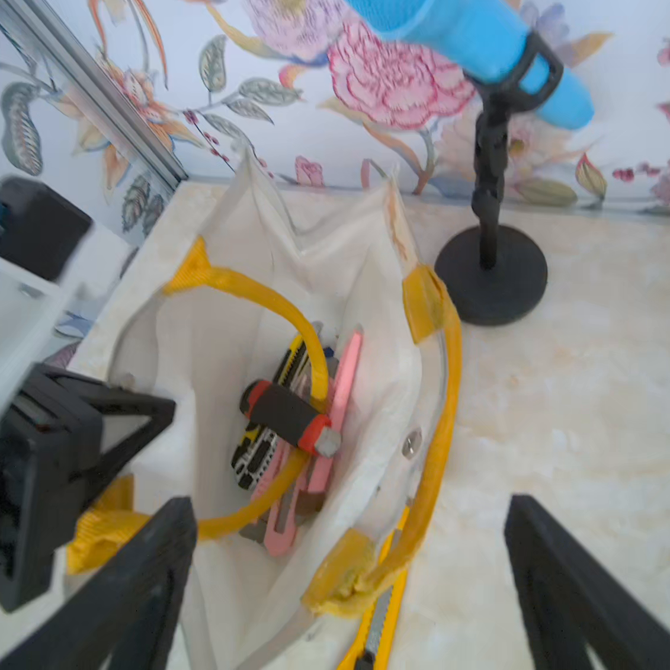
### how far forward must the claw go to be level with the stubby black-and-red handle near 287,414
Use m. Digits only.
0.199

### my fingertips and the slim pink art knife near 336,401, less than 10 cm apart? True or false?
False.

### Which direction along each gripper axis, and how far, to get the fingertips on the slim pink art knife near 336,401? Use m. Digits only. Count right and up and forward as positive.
(-0.013, -0.130, 0.198)

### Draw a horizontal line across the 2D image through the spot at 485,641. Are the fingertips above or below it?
Above.

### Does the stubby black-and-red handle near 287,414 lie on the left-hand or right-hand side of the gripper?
left

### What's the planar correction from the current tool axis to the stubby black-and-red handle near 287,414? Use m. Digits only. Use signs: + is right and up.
(-0.055, -0.144)

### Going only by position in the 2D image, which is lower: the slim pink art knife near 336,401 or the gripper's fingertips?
The gripper's fingertips.

